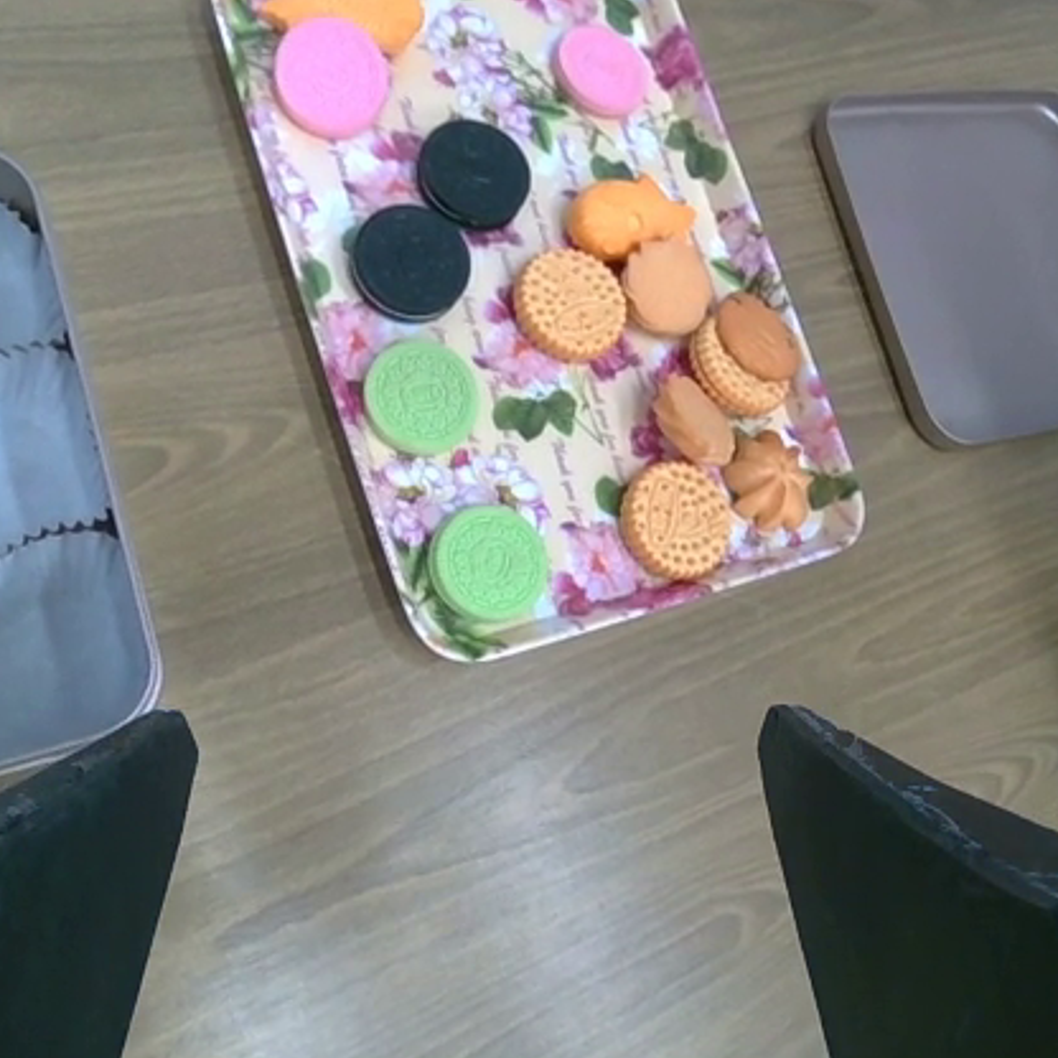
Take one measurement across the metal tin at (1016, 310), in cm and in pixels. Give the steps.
Real span ≈ 18.7 cm
Endpoints: (941, 94), (1057, 428)
Span in pixels = √((1057 − 941)² + (428 − 94)²) = 354 px
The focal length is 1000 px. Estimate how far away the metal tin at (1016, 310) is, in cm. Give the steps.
Depth = focal length × real span ÷ span in pixels = 1000 × 18.7 ÷ 354 = 52.8 cm
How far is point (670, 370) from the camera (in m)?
0.42
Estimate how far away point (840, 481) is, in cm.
43.1
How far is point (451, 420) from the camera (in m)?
0.38
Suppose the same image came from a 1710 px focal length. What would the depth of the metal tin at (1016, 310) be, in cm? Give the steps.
Depth = focal length × real span ÷ span in pixels = 1710 × 18.7 ÷ 354 = 90.3 cm
